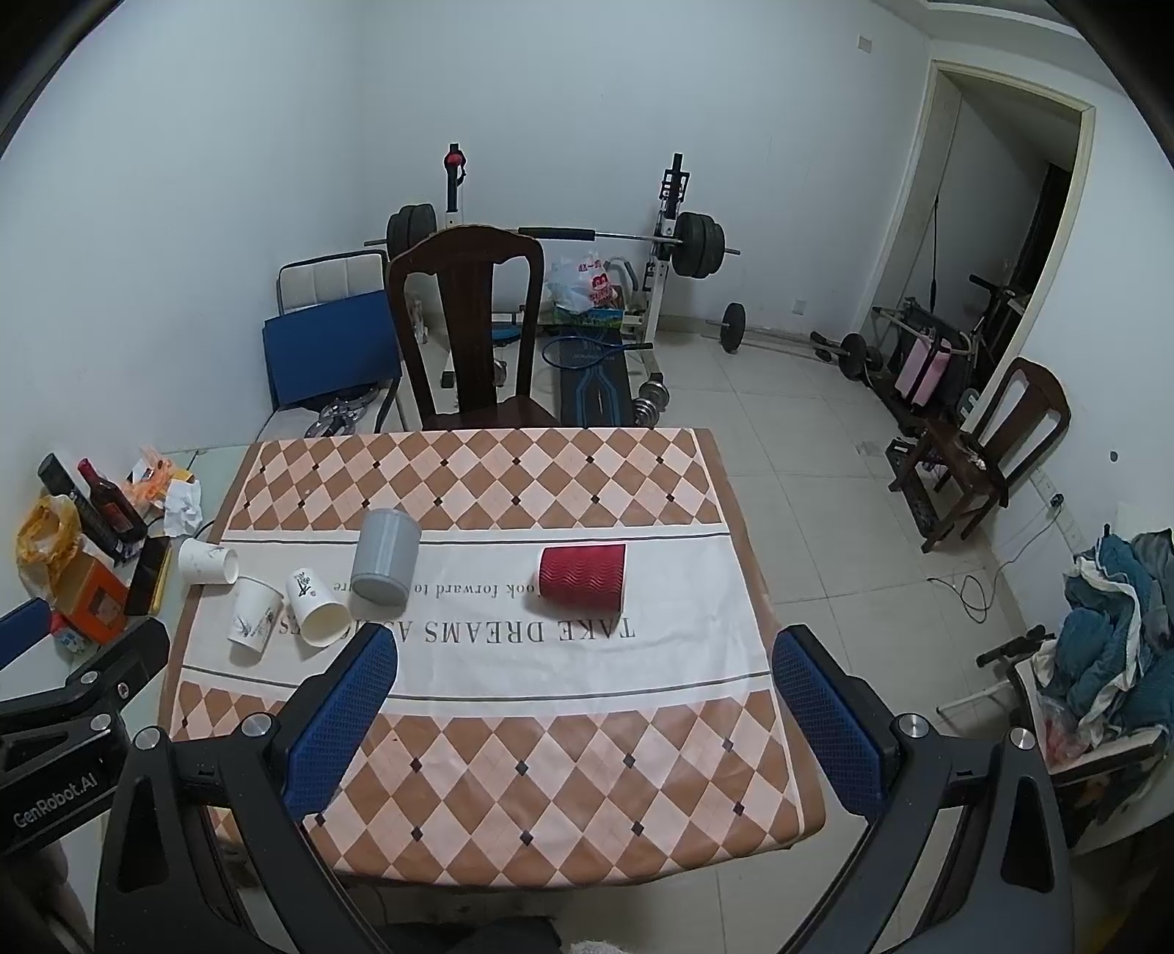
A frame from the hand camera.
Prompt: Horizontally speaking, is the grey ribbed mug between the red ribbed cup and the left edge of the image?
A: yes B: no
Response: A

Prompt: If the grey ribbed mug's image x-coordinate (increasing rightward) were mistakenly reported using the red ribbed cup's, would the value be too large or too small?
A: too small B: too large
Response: B

